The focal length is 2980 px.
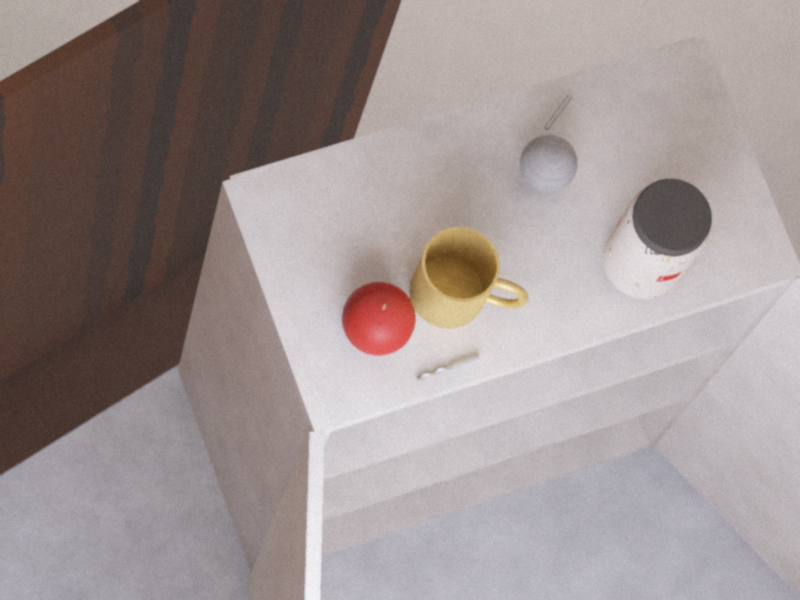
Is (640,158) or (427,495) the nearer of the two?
(640,158)

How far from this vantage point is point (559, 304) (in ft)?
9.516

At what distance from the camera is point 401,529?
348.2cm

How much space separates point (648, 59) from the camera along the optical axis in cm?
299.3

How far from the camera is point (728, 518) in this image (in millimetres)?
3528

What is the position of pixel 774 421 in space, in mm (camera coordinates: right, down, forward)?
(405, 132, 3227)

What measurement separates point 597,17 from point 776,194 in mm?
395

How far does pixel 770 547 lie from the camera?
3.487 metres

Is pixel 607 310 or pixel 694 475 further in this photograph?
pixel 694 475

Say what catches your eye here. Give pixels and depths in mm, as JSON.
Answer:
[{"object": "jar", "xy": [657, 238], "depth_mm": 2784}, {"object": "ball", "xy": [548, 163], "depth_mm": 2885}]

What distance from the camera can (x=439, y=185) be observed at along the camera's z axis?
2921 mm

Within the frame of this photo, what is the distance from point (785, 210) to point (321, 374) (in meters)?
1.908

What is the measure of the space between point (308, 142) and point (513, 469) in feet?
2.969

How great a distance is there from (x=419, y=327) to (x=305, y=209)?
16.0 centimetres

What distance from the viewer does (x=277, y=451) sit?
3.047 meters

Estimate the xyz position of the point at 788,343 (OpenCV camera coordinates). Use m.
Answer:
(0.399, 0.045, 3.063)

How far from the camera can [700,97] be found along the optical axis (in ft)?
9.804

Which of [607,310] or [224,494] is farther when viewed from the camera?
[224,494]
